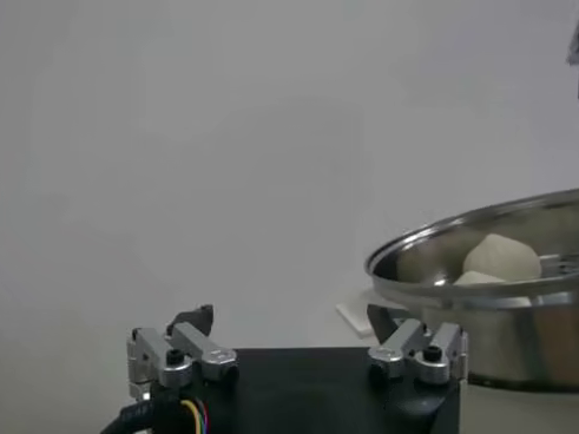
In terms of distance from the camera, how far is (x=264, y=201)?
655mm

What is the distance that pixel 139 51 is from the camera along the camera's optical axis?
0.618 metres

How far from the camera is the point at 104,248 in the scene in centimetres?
63.4

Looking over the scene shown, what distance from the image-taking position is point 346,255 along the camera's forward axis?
0.676 metres

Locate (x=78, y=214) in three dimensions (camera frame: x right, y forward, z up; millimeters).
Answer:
(-351, 626, 5)

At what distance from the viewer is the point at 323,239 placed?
67.0 centimetres

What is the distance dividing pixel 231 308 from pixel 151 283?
0.143m

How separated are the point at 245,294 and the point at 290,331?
10.4 cm

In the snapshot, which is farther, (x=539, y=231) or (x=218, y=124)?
(x=218, y=124)

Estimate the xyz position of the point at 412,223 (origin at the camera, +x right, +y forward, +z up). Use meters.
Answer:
(0.212, 0.682, -0.011)

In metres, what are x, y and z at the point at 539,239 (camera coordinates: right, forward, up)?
(0.300, 0.476, -0.028)

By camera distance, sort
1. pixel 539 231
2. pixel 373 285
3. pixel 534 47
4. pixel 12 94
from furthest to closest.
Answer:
pixel 534 47 > pixel 12 94 > pixel 539 231 > pixel 373 285

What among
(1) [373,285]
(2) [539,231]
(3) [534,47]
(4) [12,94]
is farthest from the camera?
(3) [534,47]

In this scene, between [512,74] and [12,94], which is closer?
[12,94]

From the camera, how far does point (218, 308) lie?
0.660 meters

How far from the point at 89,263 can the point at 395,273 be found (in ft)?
1.623

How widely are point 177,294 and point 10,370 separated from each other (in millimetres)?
317

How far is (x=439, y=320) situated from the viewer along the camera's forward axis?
0.284m

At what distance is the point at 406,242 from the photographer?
0.474 m

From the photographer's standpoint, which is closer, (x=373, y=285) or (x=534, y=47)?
(x=373, y=285)

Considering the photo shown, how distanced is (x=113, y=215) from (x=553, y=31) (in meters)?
0.809

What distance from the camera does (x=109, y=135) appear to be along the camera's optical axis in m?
0.622

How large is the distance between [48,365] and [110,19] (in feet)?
1.922
